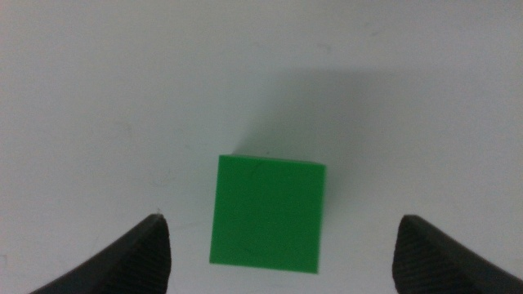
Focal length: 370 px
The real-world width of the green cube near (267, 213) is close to 4.9 centimeters.
